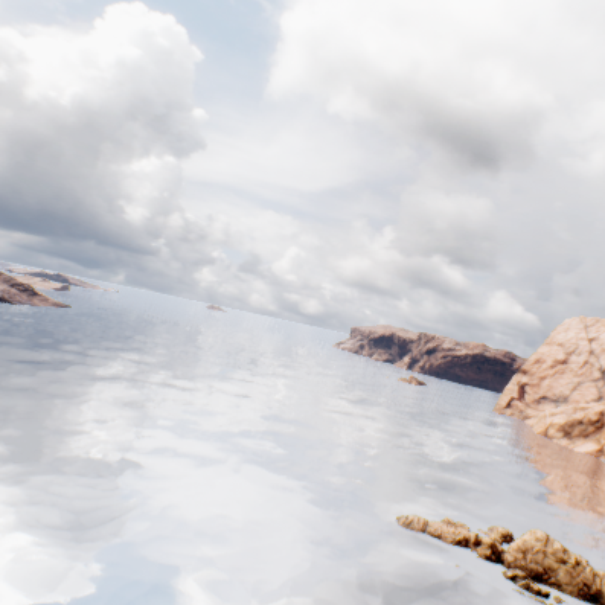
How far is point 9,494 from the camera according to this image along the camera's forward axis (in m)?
31.3

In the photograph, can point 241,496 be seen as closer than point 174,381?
Yes

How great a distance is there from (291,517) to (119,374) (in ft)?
142

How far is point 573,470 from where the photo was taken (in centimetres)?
7115

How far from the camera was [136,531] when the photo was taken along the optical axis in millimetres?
30094

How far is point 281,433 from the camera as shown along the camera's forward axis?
5765 centimetres

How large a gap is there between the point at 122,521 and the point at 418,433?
169ft

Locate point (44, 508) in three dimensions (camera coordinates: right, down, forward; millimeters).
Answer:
(-14409, 11262, 30572)

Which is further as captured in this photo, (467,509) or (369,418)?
(369,418)

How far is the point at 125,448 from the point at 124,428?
539cm

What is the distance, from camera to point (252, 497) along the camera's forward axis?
3816cm

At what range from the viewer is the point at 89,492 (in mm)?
33606

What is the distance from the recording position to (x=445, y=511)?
43.5 meters

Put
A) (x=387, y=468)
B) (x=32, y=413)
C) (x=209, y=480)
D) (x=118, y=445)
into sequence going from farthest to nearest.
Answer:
(x=387, y=468) → (x=32, y=413) → (x=118, y=445) → (x=209, y=480)

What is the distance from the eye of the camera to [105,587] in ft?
80.8

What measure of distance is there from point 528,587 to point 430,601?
25.8 feet

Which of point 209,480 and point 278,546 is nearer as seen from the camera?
point 278,546

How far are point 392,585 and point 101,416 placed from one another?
105ft

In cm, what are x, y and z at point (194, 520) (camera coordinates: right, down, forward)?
(-647, 1300, 3276)

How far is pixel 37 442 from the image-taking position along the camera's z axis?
132 feet

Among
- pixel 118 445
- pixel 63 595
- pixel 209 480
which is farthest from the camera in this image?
pixel 118 445

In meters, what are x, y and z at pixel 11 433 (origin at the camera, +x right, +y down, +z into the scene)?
(-22.23, 9.63, 40.90)

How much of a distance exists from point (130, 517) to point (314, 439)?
95.5ft
